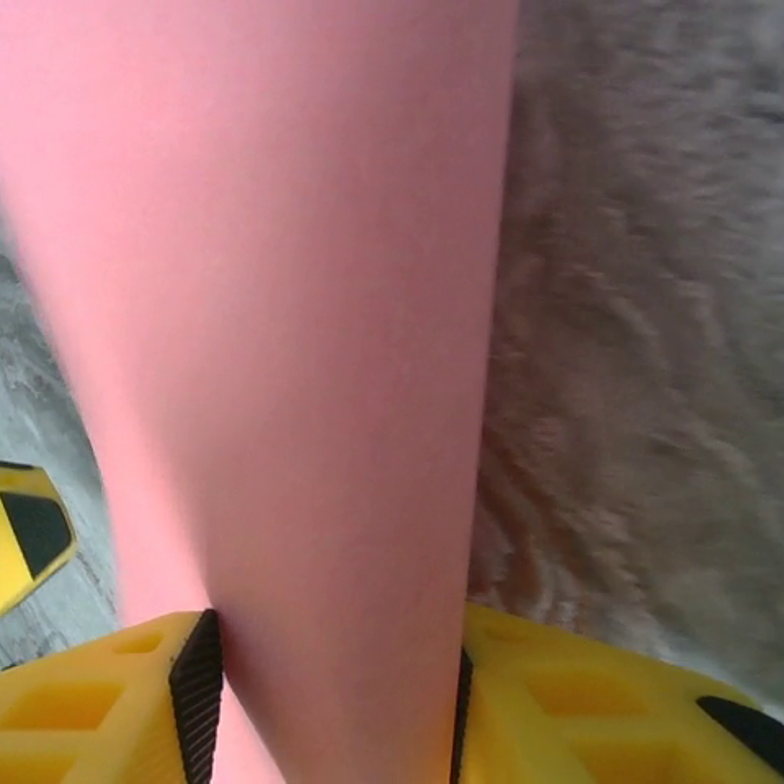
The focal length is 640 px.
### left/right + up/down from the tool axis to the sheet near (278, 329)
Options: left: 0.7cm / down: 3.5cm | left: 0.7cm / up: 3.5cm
left: 0.7cm / up: 3.5cm

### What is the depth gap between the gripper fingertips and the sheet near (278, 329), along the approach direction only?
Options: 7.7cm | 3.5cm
3.5cm

